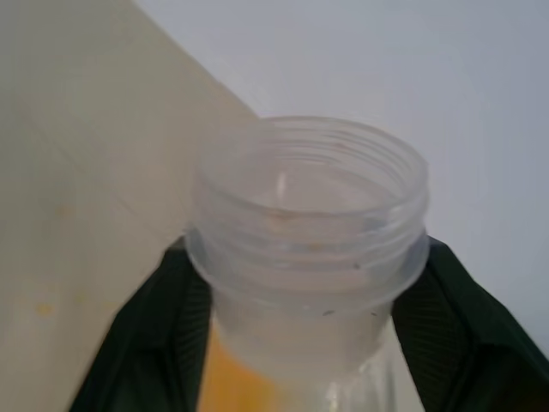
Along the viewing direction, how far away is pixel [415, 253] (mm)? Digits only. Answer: 70
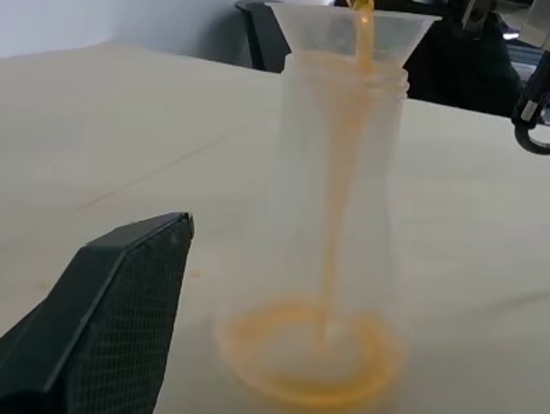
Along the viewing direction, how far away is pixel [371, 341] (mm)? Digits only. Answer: 257
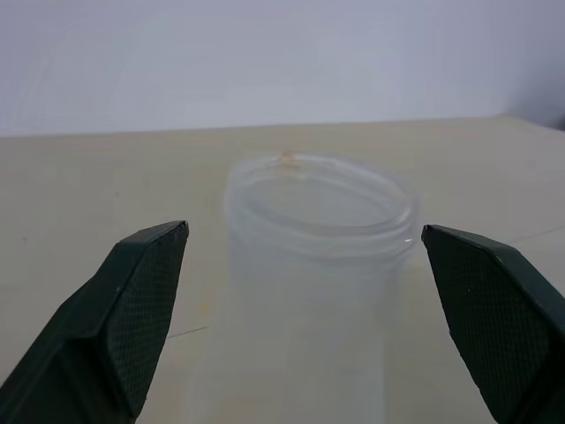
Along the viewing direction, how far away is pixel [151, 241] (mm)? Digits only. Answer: 74
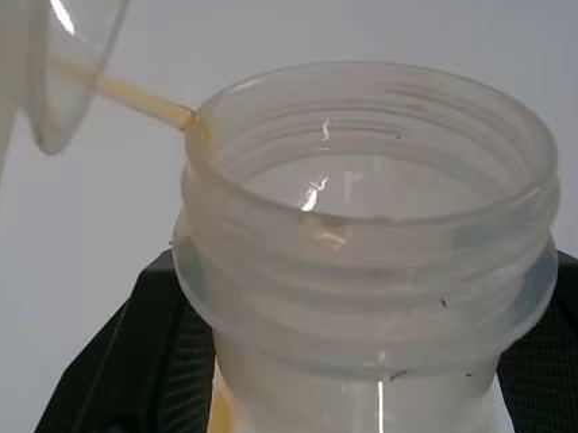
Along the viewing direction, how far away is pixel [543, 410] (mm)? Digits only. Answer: 74
